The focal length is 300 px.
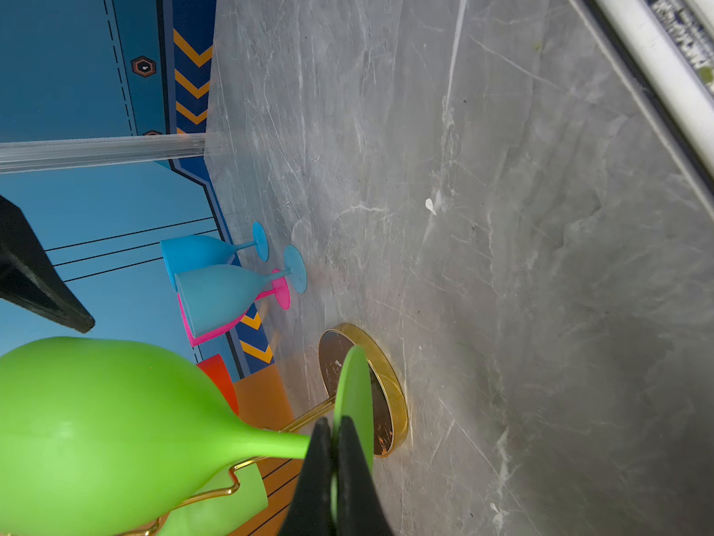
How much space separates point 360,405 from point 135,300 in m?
0.728

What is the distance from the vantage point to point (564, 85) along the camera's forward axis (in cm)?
16.1

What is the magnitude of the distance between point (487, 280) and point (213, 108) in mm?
631

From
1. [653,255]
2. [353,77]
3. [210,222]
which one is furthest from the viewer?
[210,222]

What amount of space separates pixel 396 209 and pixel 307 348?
0.331m

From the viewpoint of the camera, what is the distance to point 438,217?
0.787 ft

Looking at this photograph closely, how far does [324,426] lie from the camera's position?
8.7cm

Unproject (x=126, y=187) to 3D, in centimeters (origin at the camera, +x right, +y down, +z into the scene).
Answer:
(-57.0, -18.5, 69.6)

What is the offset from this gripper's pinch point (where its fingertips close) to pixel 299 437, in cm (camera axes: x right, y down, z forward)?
(-1.1, 0.2, 0.2)

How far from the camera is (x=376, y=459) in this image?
0.422 meters

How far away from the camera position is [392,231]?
0.283 metres

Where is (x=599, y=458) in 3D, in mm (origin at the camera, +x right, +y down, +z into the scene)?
(147, 108, 196)

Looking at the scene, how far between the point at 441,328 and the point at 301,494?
21.9 cm

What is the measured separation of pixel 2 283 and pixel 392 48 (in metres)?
0.308

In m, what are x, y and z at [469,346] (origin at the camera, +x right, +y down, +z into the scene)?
(0.089, 0.059, 0.249)

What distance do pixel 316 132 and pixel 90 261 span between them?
24.54 inches

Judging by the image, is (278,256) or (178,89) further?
(178,89)

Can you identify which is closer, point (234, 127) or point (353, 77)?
point (353, 77)

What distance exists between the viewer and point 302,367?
56.5cm

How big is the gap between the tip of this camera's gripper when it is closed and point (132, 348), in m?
0.072

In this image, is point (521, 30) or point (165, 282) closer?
point (521, 30)

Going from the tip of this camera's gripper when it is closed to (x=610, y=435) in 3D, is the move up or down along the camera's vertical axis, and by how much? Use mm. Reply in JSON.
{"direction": "down", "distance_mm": 41}

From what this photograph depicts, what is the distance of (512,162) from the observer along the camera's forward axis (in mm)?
189

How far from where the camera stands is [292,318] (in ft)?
1.767

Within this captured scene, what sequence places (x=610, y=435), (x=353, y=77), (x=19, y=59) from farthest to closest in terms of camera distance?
(x=19, y=59) → (x=353, y=77) → (x=610, y=435)

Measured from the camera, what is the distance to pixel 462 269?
23.6 centimetres

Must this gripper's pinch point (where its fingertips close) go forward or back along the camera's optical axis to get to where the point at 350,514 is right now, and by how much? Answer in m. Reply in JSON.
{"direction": "back", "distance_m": 0.034}
